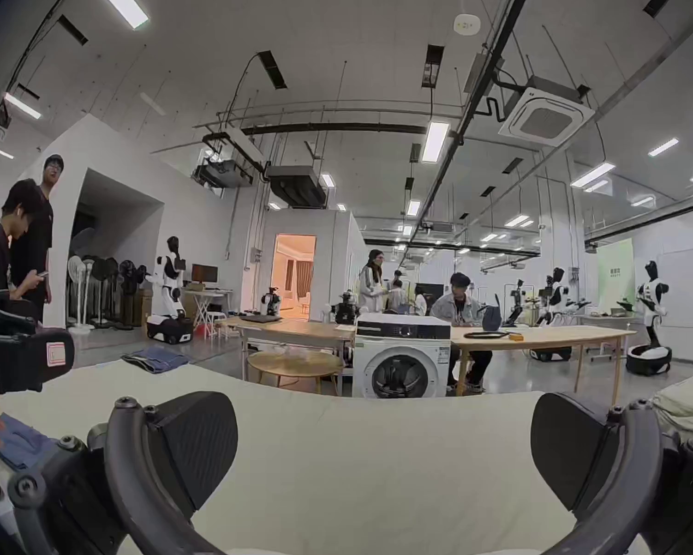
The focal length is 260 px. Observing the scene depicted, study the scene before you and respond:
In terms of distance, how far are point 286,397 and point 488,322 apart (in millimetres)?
1726

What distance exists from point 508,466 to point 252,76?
267.43 inches

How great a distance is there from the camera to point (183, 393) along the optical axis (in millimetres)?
830

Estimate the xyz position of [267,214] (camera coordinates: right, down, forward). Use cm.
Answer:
(-220.0, -171.6, 694.7)

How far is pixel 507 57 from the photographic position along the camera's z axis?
2954 millimetres

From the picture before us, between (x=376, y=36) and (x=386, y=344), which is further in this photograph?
(x=376, y=36)

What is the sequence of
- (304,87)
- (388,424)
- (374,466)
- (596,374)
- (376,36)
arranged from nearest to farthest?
(374,466)
(388,424)
(596,374)
(376,36)
(304,87)

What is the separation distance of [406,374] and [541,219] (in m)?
6.57

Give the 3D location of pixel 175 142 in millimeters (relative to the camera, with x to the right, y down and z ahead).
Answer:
(-5529, -4059, 6453)

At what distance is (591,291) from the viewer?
474.2 cm

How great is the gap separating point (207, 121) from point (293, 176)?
361.6 centimetres

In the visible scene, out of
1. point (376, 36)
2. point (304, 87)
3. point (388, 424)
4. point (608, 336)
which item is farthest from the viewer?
point (304, 87)

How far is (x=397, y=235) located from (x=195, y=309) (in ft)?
23.25

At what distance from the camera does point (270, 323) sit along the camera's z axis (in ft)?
6.30

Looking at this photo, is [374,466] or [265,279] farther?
[265,279]

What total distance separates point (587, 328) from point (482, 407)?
6.561 ft

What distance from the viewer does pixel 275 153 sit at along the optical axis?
6.56 meters

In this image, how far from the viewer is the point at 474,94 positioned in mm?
2648

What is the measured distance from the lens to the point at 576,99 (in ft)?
5.83

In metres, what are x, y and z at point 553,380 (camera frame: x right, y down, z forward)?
(2.513, 1.341, 2.405)

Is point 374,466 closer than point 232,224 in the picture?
Yes

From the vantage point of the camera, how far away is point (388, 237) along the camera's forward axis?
9.42 metres

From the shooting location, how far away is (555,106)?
1.96 metres
